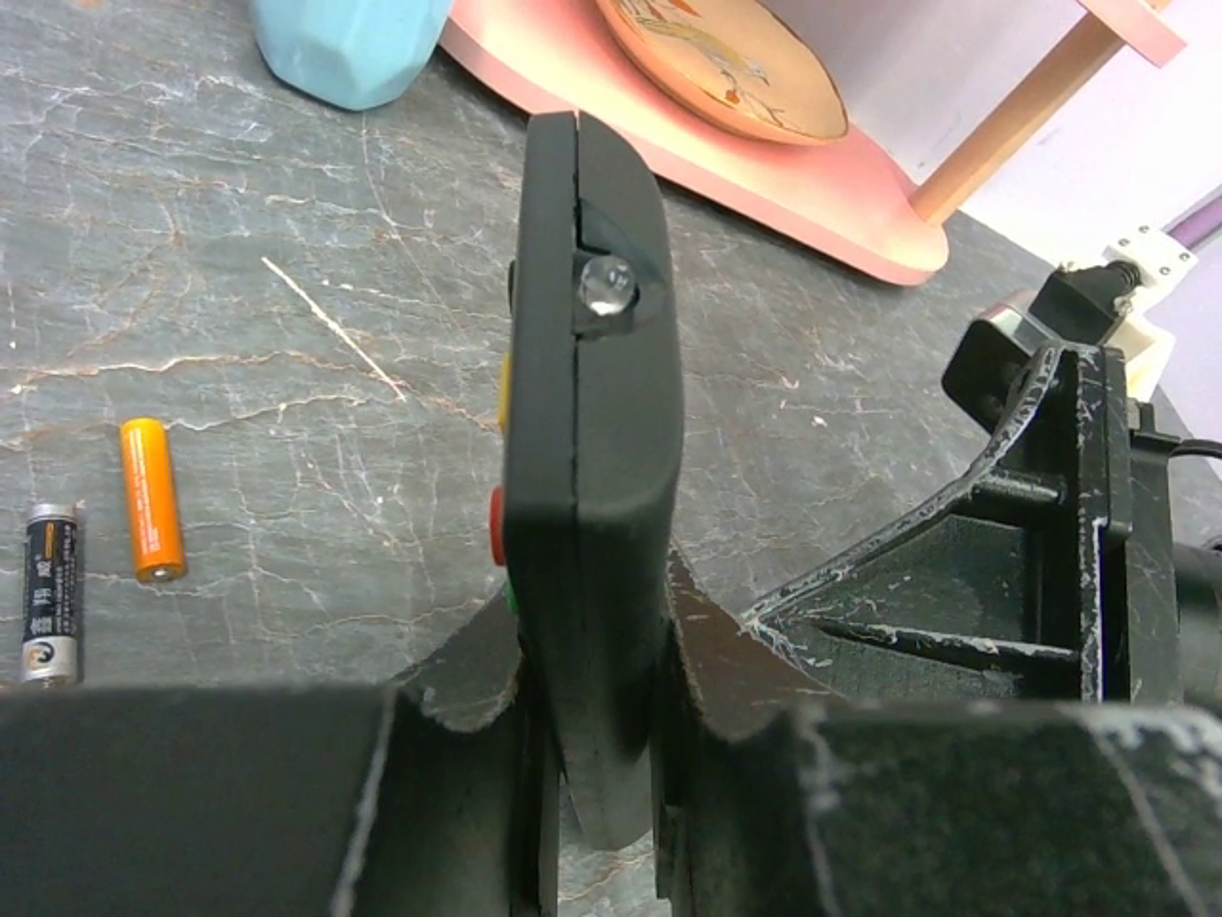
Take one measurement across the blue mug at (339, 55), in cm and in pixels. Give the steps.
Actual size ≈ 6.5 cm
Opposite edges: (262, 55), (430, 55)
Size in pixels = 430 - 262 = 168 px
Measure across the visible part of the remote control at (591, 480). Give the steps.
Actual size ≈ 1.4 cm
Opposite edges: (502, 476), (676, 484)
Size in pixels = sqrt((676 - 502)^2 + (484 - 476)^2) = 174 px
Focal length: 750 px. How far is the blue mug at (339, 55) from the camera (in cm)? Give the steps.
Distance = focal length * actual size / size in pixels = 750 * 6.5 / 168 = 29.0 cm
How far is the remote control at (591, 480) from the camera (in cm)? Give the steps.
Distance = focal length * actual size / size in pixels = 750 * 1.4 / 174 = 6.0 cm
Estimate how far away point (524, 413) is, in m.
0.06
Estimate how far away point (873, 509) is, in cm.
35.5
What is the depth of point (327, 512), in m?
0.21
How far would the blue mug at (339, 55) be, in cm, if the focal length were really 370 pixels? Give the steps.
Distance = focal length * actual size / size in pixels = 370 * 6.5 / 168 = 14.3 cm
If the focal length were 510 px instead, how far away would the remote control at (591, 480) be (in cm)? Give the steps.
Distance = focal length * actual size / size in pixels = 510 * 1.4 / 174 = 4.1 cm
